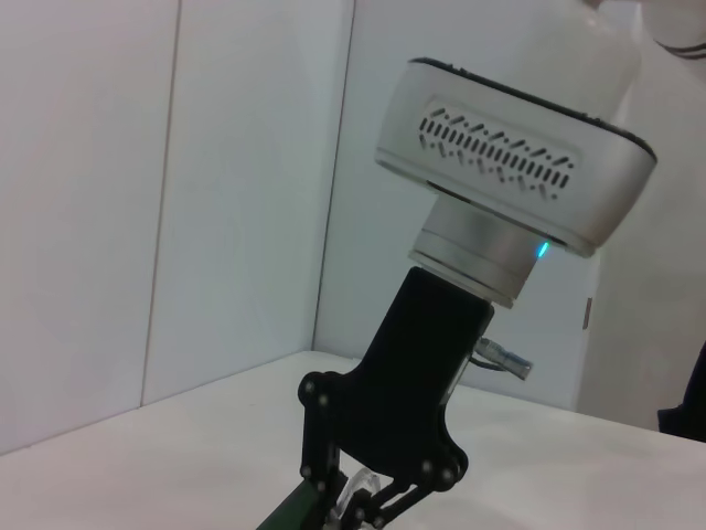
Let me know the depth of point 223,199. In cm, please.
79.3 cm.

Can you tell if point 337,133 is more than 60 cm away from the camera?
Yes.

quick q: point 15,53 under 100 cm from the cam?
Yes.

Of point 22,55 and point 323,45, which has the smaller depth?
Point 22,55.

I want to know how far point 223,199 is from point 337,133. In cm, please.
31.6 cm.

